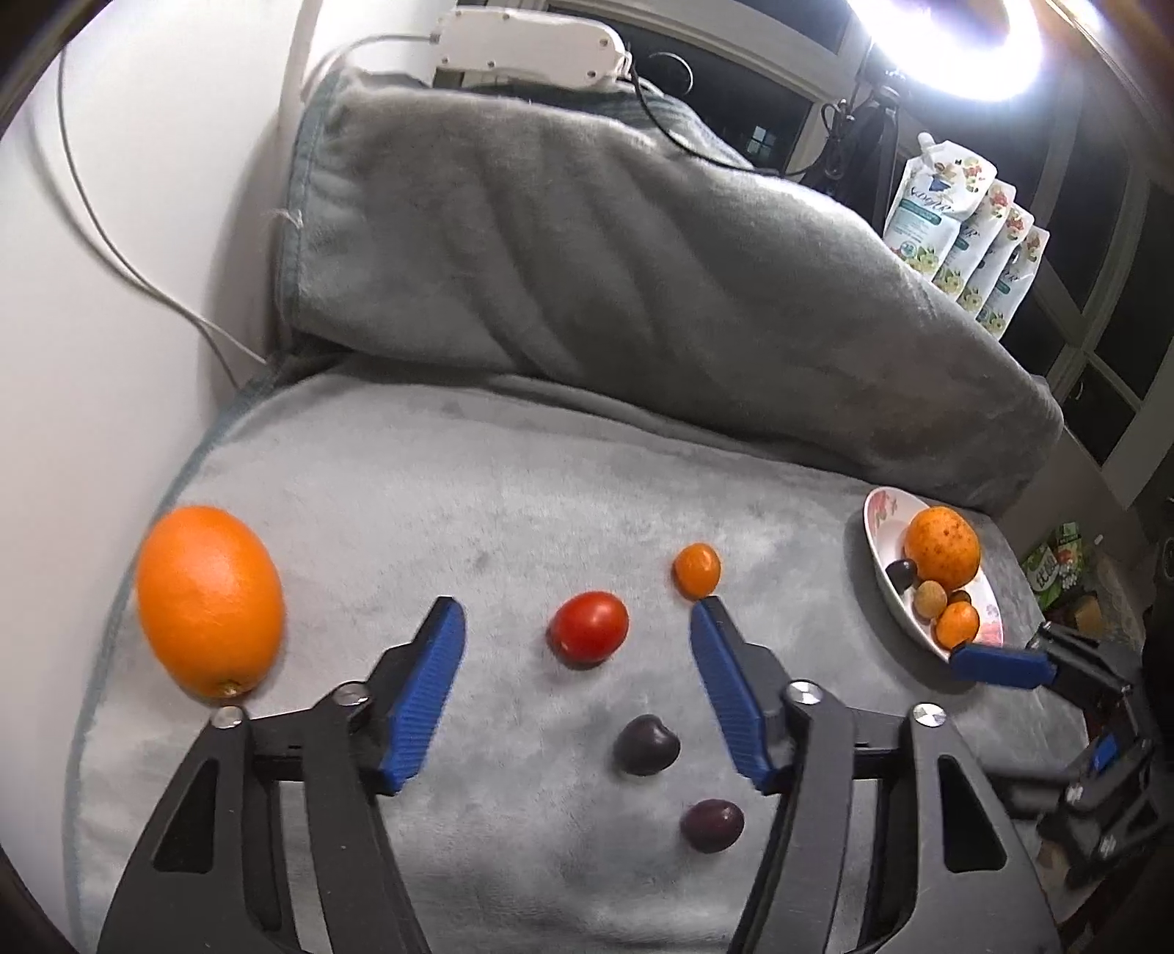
1. A gripper sweeps horizontally across the image from the right edge to the left edge. Which does it pass first, the large orange at <205, 581> or the much smaller orange fruit at <695, 568>?
the much smaller orange fruit
2. If the large orange at <205, 581> slid sideways at a constant speed, which way, left or right, would get it out of the photo later?
right
3. Suppose the red tomato at <588, 627> were placed in the large orange at <205, 581>'s spot. Would it appear smaller in the camera image than it does now?
no
